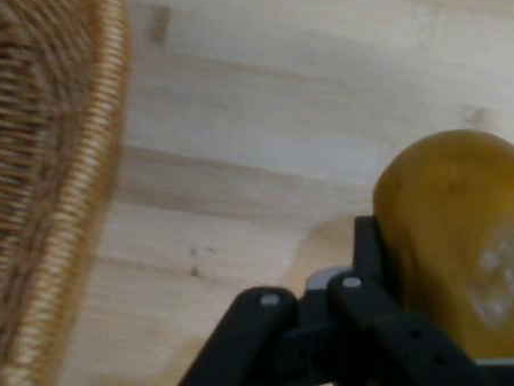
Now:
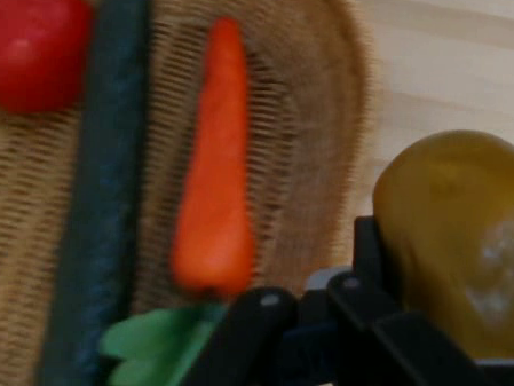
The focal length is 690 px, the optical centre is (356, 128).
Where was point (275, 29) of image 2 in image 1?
out of view
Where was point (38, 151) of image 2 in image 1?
out of view
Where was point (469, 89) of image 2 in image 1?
[301, 50]
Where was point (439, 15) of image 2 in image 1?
out of view
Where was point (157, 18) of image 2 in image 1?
out of view
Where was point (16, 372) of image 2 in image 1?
out of view
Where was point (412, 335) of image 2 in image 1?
on the gripper
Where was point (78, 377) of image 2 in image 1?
out of view
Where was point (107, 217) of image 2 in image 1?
out of view
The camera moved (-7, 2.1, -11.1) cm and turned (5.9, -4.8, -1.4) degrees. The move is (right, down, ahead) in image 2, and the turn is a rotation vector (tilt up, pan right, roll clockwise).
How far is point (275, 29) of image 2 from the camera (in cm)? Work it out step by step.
Same point in image 1: out of view, so can't triangulate
Depth by eye ≈ 43.4 cm
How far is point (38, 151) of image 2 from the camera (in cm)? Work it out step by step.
Same point in image 1: out of view, so can't triangulate
Depth by eye ≈ 41.1 cm
